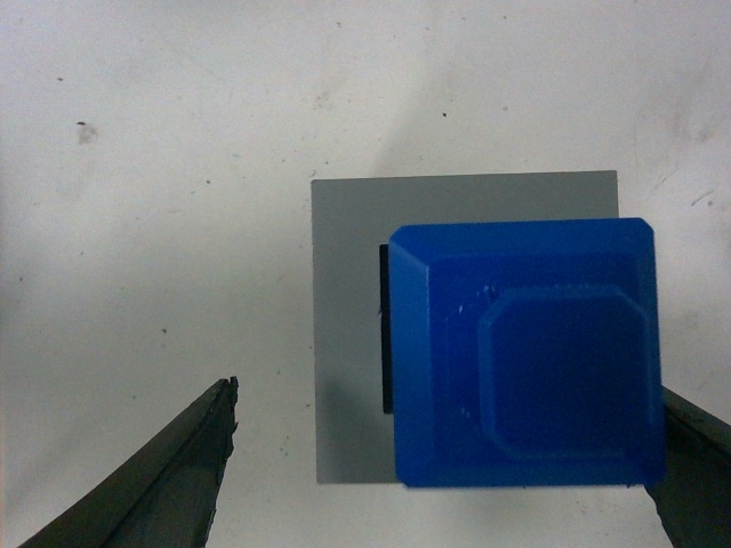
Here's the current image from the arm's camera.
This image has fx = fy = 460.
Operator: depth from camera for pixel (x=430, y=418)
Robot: About 0.069 m.
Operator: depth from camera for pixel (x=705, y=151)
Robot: About 0.212 m.
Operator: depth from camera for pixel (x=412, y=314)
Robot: About 0.072 m.
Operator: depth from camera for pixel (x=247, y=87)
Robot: About 0.217 m.
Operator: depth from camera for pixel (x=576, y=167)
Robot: About 0.212 m.
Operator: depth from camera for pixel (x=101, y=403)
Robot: About 0.215 m.
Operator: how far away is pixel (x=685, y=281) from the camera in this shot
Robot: About 0.211 m.
